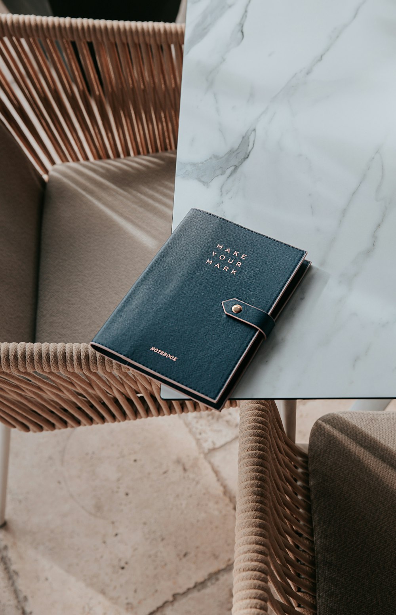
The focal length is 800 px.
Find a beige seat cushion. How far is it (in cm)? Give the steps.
Position in the image: (98, 239)
Opposite edges: (48, 341), (141, 156)
Apparent size = √((141 - 48)² + (341 - 156)²) = 207 px
Physical size ≈ 34.5 cm
Distance from the camera = focal length × physical size / apparent size = 800 × 34.5 / 207 = 133.3 cm
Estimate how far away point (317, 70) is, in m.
1.171
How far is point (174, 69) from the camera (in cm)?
137.0
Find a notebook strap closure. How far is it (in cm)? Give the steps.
Position in the image: (249, 315)
Opposite edges: (221, 301), (273, 328)
Apparent size = √((273 - 221)² + (328 - 301)²) = 59 px
Physical size ≈ 6.8 cm
Distance from the camera = focal length × physical size / apparent size = 800 × 6.8 / 59 = 92.2 cm
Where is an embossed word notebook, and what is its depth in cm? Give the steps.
Position in the image: (203, 307)
Opposite edges: (133, 368), (277, 240)
Apparent size = √((277 - 133)² + (368 - 240)²) = 193 px
Physical size ≈ 22.7 cm
Distance from the camera = focal length × physical size / apparent size = 800 × 22.7 / 193 = 94.1 cm
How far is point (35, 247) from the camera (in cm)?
133.8
